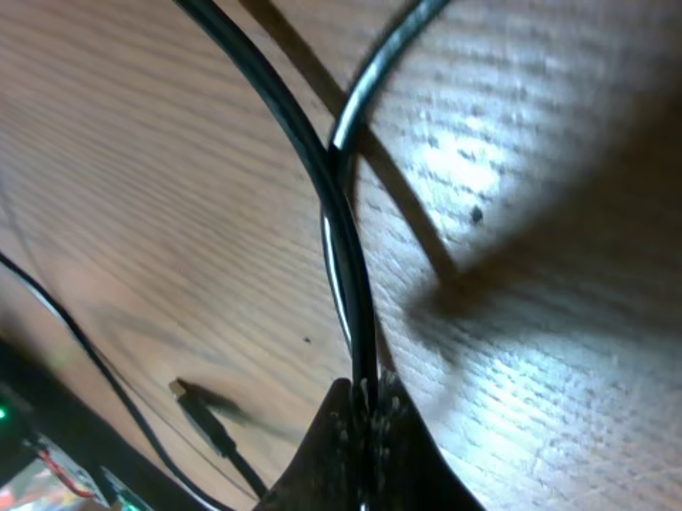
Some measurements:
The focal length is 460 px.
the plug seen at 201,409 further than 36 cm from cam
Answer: nope
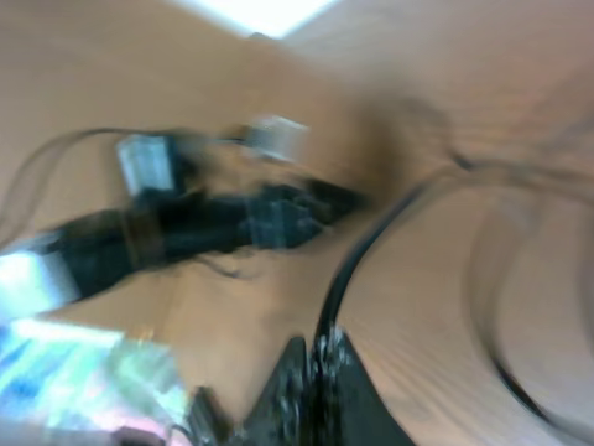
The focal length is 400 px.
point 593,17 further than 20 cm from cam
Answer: yep
